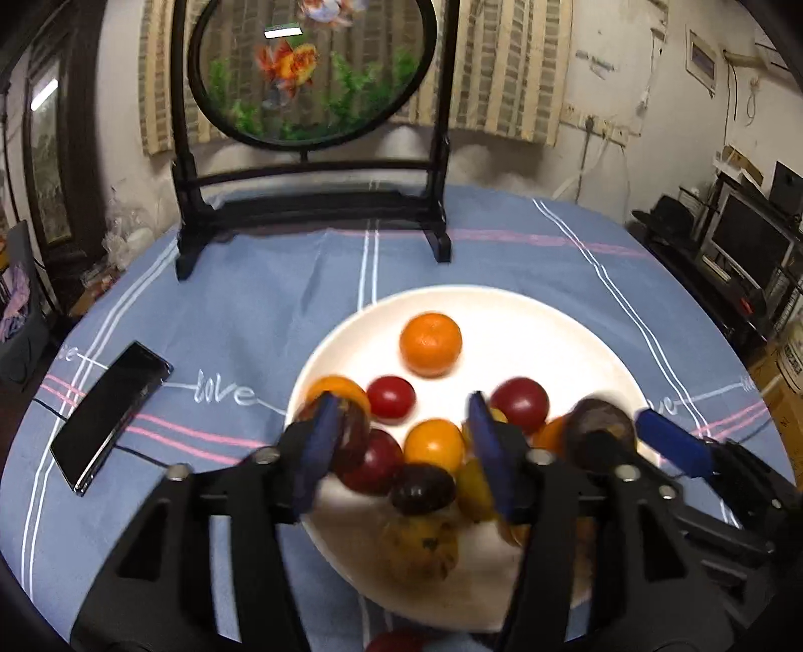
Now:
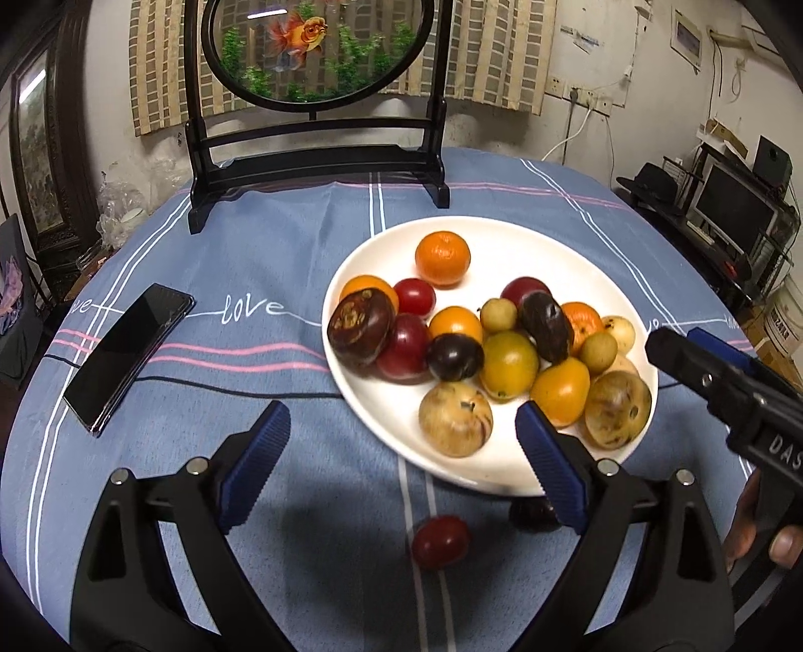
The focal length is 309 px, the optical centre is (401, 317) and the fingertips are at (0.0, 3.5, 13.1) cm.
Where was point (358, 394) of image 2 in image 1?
[316, 520]
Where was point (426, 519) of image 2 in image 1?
[383, 633]
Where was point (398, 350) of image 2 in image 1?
[365, 470]
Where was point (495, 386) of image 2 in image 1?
[468, 513]
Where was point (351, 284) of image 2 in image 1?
[320, 384]
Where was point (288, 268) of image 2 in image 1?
[266, 336]
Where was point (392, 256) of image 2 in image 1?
[376, 336]
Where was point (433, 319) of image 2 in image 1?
[409, 434]
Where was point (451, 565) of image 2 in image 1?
out of view
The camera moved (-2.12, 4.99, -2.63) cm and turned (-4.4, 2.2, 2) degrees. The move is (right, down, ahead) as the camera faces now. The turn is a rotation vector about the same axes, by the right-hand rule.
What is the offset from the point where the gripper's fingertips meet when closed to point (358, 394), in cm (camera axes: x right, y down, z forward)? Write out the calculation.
Same point in image 1: (316, 520)
Lens distortion: too large to triangulate
Estimated depth: about 15.7 cm
Right of the camera = (x - centre x) * depth / focal length = (358 - 401) * 15.7 / 309 = -2.2 cm
Down from the camera = (y - centre y) * depth / focal length = (394 - 317) * 15.7 / 309 = 3.9 cm
From the fingertips = (right, down, depth) - fingertips = (-2.2, 3.9, 15.7) - (0.0, 3.5, 13.1) = (-2.2, 0.4, 2.6) cm
Is that point where the fingertips would close? no
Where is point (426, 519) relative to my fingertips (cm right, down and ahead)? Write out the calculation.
Same point in image 1: (383, 633)
Lens distortion: too large to triangulate
Estimated depth: about 13.6 cm
Right of the camera: about 1.3 cm
Down from the camera: about 10.5 cm
From the fingertips = (right, down, depth) - fingertips = (1.3, 10.5, 13.6) - (0.0, 3.5, 13.1) = (1.3, 7.0, 0.5) cm
Is that point where the fingertips would close? no
